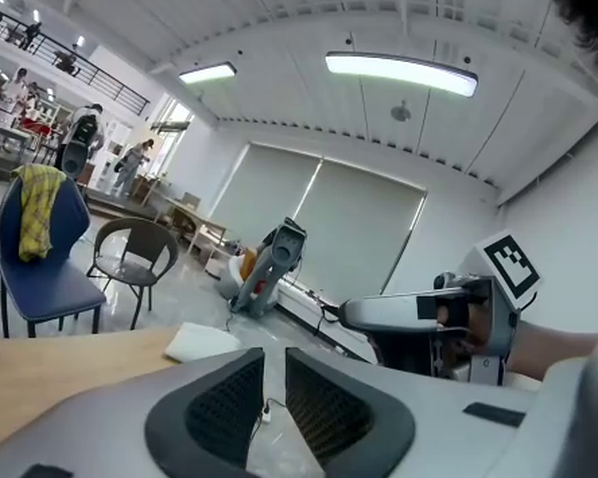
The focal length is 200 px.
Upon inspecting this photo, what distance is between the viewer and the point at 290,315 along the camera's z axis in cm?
276.9

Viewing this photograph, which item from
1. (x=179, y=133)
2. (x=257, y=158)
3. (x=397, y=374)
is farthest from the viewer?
(x=179, y=133)

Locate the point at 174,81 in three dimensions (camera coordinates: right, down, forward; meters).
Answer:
(-2.068, -2.817, 2.673)

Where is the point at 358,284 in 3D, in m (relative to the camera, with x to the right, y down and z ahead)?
(0.829, 0.620, 2.728)

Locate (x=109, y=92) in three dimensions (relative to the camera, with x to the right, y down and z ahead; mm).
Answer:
(-4105, -3457, 2883)

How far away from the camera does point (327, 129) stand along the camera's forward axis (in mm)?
3061

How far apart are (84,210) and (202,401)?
114.8cm

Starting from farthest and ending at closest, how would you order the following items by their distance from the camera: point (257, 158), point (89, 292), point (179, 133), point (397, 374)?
point (179, 133)
point (257, 158)
point (89, 292)
point (397, 374)

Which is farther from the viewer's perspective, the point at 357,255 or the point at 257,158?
the point at 257,158

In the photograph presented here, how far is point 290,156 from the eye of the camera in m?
3.44

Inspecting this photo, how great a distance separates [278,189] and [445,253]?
2623 millimetres

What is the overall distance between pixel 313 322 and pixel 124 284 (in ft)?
7.46

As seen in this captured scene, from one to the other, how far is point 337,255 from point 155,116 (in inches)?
220.43

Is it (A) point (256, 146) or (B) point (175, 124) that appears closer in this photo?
(A) point (256, 146)

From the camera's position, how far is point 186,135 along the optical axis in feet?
13.96

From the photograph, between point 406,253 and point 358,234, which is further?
point 358,234

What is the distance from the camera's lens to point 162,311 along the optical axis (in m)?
1.38

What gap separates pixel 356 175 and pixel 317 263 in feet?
4.77

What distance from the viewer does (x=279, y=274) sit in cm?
223.6

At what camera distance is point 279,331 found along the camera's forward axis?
2211 millimetres

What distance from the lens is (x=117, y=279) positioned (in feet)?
2.71

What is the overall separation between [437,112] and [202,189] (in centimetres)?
388.7

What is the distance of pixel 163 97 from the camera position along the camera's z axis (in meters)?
4.04
